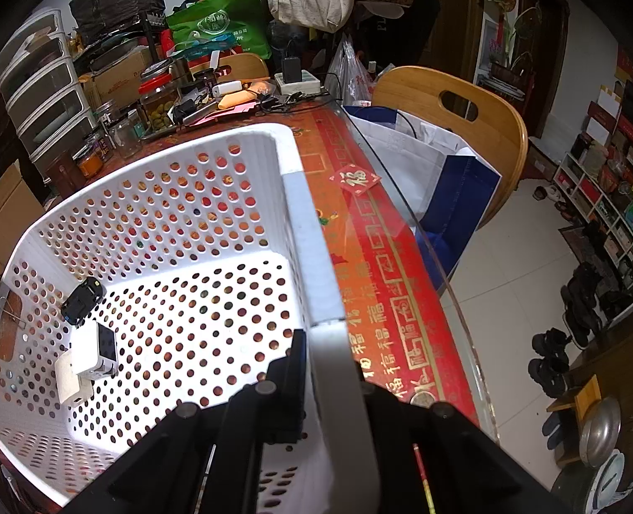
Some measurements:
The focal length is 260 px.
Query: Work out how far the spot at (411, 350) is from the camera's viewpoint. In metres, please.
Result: 0.173 metres.
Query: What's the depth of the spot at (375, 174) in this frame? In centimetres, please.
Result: 31.2 centimetres.
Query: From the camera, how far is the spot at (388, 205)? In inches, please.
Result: 10.8 inches.
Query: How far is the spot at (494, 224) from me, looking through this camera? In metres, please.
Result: 1.218 metres.
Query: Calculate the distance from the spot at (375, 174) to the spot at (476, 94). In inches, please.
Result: 11.9 inches.
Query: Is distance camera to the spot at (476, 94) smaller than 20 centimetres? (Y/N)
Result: N.
